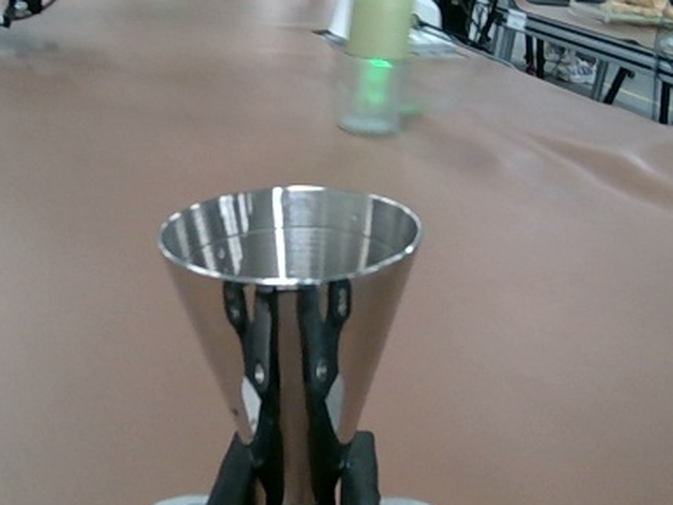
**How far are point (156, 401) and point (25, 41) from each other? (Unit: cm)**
84.1 centimeters

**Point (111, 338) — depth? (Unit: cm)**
37.8 centimeters

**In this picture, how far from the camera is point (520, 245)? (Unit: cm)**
54.1 centimeters

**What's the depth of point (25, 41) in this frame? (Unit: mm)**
986 millimeters

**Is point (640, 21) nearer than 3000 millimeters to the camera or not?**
Yes

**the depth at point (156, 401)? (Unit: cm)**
33.7 centimeters

